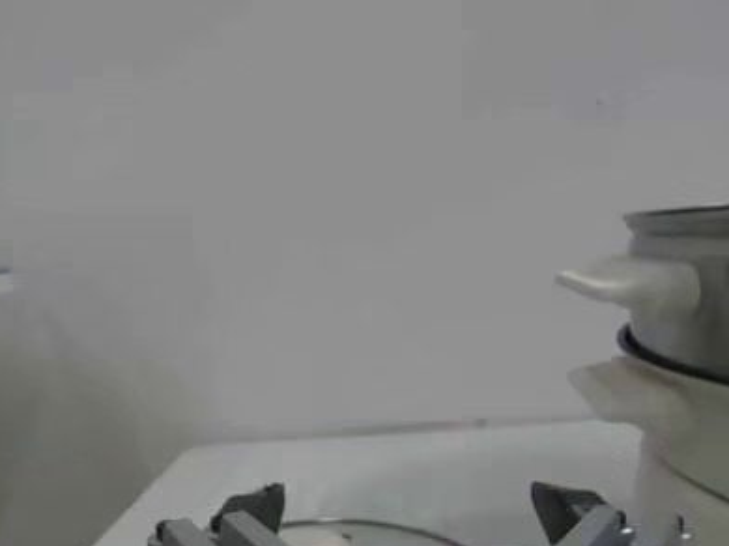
Please tell me how long the handle at x=647, y=285 is. Answer in m. Roughly is fine.
0.07
